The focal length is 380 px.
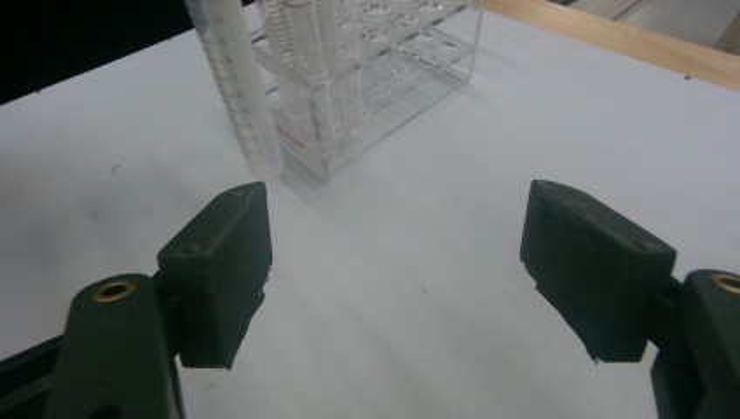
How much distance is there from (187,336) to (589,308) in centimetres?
8.1

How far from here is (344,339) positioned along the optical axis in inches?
7.28

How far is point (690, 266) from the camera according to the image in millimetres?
198

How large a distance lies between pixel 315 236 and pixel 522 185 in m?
0.133

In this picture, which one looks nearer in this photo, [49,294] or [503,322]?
[503,322]

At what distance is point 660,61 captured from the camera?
34.8 cm

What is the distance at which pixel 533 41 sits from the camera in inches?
13.57

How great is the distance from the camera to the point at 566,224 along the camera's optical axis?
0.274ft

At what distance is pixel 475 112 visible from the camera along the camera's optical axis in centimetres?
28.5

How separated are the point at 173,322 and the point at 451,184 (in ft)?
0.648

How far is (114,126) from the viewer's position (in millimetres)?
301

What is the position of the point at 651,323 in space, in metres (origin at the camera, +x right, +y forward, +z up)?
(0.053, 0.071, -0.022)

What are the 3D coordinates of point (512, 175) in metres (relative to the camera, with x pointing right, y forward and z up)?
(0.092, 0.245, 0.022)

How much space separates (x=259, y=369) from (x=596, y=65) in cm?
34.0

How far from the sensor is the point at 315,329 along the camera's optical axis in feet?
0.620

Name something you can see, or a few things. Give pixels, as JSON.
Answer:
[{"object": "tube", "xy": [236, 79]}, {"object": "clear rack", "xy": [376, 72]}]

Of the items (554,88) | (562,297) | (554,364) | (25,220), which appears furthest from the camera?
(554,88)

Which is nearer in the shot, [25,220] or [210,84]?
[25,220]
